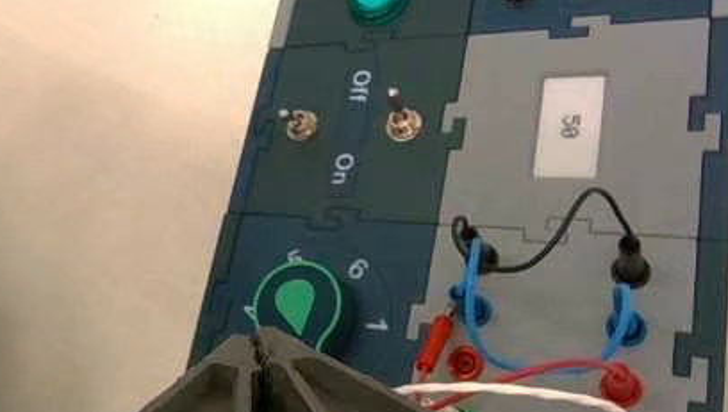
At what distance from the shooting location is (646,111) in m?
0.351

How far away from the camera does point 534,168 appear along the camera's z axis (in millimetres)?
357

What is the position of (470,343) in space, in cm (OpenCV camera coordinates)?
(4.3, 5.8, 33.4)

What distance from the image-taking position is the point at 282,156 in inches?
15.91

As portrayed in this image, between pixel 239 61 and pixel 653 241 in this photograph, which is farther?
pixel 239 61

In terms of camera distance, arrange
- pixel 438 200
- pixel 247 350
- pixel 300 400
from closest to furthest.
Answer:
1. pixel 300 400
2. pixel 247 350
3. pixel 438 200

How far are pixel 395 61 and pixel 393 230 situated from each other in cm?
9.4

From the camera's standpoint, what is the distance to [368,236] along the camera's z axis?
0.369m

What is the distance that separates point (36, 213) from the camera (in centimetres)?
57.7

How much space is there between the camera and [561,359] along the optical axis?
0.321 metres

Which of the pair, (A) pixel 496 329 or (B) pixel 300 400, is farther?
(A) pixel 496 329

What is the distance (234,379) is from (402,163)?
276mm

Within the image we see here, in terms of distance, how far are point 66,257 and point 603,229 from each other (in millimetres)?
386

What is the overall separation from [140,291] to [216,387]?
0.432 meters

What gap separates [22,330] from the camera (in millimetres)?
537

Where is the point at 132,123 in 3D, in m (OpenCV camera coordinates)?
(-0.182, -0.065, 0.577)

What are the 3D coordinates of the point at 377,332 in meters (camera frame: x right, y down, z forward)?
(0.004, 0.057, 0.350)

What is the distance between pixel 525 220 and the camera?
0.348 meters

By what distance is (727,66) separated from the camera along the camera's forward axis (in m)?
0.350

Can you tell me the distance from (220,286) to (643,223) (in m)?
0.195

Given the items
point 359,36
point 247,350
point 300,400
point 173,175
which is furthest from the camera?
point 173,175

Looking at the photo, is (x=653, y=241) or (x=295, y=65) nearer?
(x=653, y=241)

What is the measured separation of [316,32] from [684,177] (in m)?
0.199
